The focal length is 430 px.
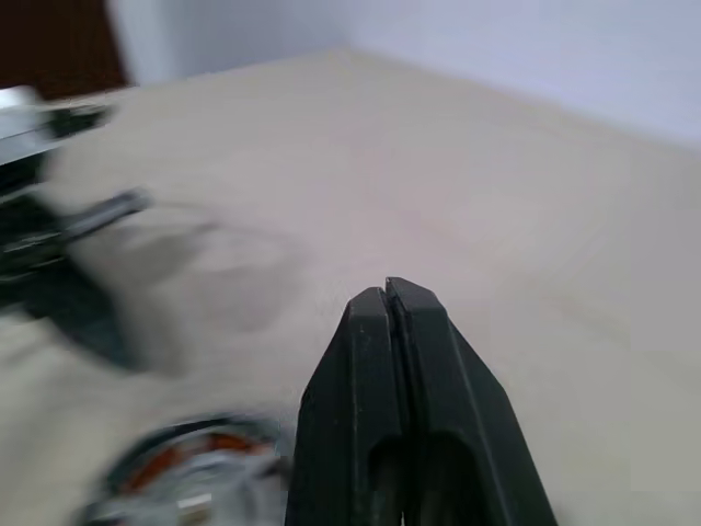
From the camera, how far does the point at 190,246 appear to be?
1.083 ft

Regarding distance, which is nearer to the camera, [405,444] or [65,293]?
[405,444]

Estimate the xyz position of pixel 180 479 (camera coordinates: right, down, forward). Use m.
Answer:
(-0.068, 0.088, 0.175)

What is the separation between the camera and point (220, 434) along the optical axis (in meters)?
0.188

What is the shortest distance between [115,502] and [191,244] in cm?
19.8

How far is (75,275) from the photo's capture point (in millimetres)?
222

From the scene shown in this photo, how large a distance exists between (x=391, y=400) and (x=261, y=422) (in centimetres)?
14.9

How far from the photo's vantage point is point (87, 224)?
0.247m

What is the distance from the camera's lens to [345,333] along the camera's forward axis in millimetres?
74

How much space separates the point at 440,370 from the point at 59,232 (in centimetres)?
23.2

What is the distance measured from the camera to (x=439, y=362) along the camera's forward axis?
6.5 centimetres

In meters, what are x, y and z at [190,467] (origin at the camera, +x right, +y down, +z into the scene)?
(-0.065, 0.085, 0.178)

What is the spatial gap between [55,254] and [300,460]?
0.221 meters

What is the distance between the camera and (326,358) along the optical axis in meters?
0.073

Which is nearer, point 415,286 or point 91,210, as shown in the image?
point 415,286

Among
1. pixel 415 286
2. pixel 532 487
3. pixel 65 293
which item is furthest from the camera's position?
pixel 65 293

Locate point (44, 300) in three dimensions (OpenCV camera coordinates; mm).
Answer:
(-150, 19, 212)

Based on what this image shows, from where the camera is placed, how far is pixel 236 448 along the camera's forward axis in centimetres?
18.3

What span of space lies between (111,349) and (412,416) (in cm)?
18.4

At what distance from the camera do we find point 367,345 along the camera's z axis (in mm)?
69

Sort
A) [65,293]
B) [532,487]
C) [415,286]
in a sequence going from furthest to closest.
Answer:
[65,293], [415,286], [532,487]
